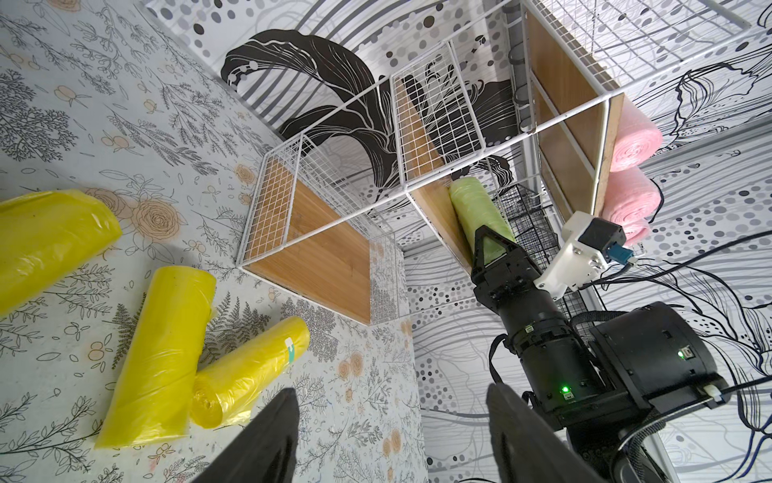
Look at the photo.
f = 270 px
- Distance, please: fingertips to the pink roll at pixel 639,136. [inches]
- 12.1 inches
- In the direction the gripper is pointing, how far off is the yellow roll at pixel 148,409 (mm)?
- 64 millimeters
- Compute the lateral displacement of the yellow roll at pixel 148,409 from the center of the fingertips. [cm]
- 17.8 centimeters to the left
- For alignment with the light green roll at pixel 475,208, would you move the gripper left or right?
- right
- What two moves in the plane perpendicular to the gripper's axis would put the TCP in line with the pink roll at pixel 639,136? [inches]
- 8.9 inches to the right / 2.3 inches up
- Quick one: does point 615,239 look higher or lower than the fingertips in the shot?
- higher
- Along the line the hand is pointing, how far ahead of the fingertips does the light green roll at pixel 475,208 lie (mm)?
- 309 millimeters
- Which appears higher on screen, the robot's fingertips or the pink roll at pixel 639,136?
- the pink roll at pixel 639,136
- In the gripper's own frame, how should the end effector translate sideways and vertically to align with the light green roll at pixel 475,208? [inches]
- 4.8 inches to the right / 1.9 inches down
